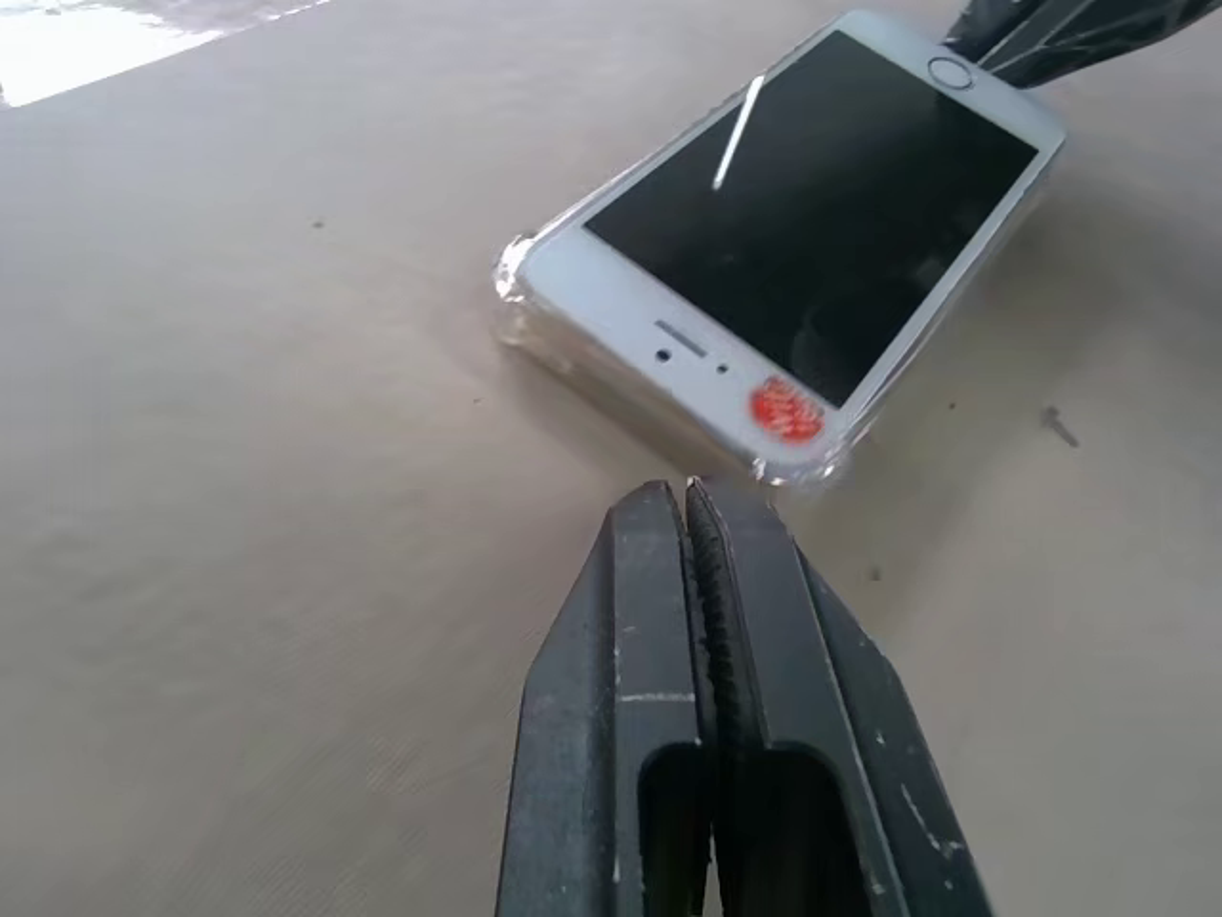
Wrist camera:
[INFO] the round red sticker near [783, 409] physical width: 11 mm
